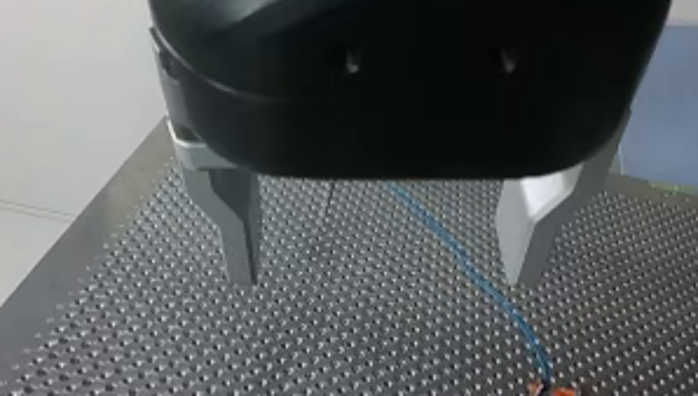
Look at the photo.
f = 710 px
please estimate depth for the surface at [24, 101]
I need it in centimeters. 166.3 cm
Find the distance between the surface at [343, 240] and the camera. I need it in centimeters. 81.5 cm
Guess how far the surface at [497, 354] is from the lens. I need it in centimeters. 69.1 cm
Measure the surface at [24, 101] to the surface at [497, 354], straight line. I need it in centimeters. 137.9 cm
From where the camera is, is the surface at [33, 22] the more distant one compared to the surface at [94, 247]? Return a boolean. true
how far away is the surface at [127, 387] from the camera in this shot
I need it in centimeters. 58.9 cm
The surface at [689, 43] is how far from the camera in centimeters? 127.9 cm
